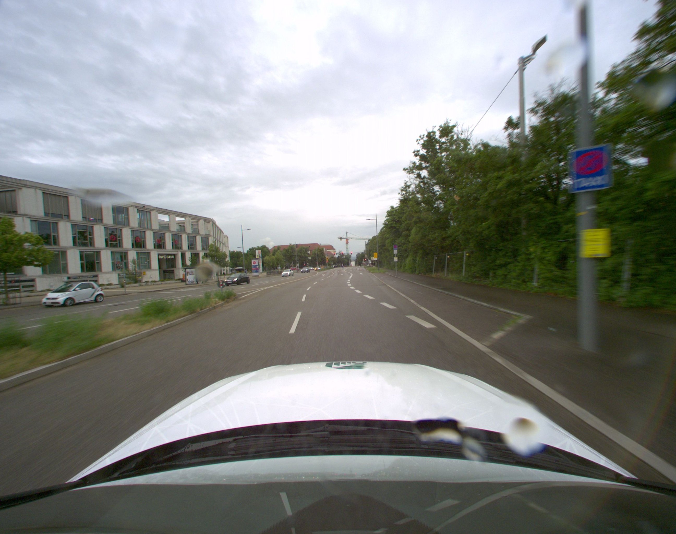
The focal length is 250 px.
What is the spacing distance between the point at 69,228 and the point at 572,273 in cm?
5628

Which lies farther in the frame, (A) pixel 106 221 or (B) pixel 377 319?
(A) pixel 106 221

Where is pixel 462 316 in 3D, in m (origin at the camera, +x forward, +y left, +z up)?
(6.92, -3.27, -1.38)

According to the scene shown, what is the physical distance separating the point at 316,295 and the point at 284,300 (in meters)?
2.23

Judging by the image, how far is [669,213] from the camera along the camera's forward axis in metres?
6.43

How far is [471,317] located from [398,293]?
6.65 m

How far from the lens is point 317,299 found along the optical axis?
12.2m

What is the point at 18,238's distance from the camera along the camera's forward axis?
16.7 m

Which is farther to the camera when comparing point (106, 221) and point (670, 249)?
point (106, 221)

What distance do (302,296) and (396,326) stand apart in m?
7.99

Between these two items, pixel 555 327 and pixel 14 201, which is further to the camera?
pixel 14 201

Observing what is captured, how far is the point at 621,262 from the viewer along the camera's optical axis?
21.3ft

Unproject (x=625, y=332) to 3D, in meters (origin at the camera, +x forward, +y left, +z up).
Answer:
(4.58, -5.12, -1.19)

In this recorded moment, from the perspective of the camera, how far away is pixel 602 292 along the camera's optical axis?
23.9ft

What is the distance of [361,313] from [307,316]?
68.3 inches

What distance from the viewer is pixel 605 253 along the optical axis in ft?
25.1

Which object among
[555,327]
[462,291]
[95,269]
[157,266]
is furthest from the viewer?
[157,266]

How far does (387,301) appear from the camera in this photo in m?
10.6

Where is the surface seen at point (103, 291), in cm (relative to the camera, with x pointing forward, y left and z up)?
(1889, 1789, -195)

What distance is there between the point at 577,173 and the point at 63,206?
55768 mm

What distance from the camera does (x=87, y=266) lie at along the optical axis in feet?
135

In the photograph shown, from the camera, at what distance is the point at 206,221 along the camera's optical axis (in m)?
64.8

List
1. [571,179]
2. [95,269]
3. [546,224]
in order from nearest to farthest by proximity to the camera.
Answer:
[571,179]
[546,224]
[95,269]
